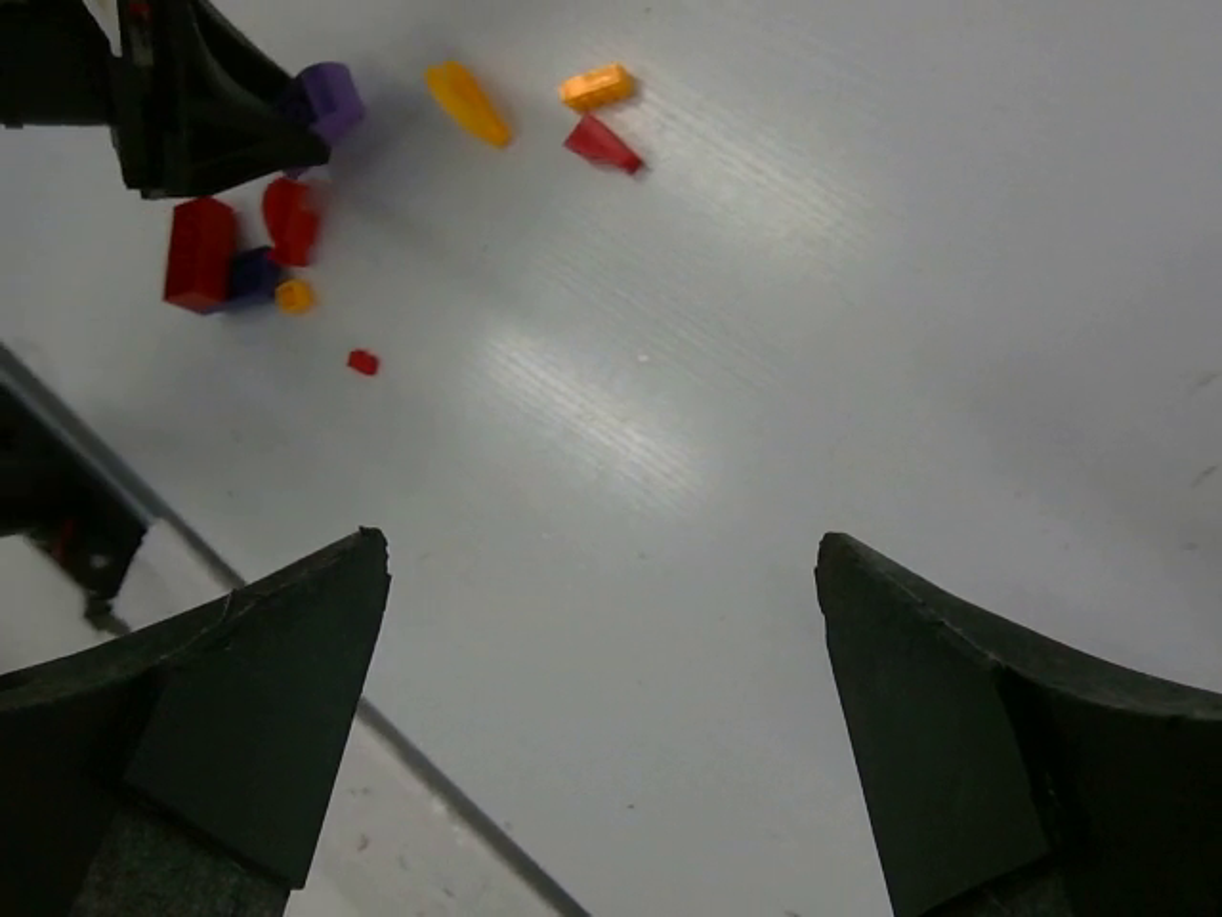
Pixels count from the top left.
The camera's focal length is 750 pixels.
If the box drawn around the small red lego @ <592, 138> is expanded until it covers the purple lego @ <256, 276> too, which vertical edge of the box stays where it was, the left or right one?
right

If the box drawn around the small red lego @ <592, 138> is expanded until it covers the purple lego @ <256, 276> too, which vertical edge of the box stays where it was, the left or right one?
right

